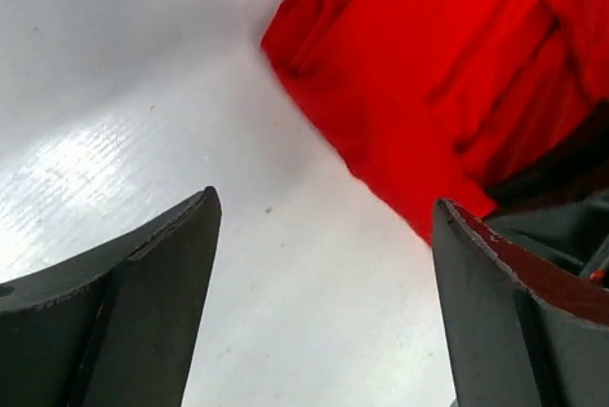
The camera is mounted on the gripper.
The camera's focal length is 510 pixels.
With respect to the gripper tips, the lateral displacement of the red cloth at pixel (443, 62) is 5.7 cm right.
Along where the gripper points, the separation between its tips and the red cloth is 13.0 cm.
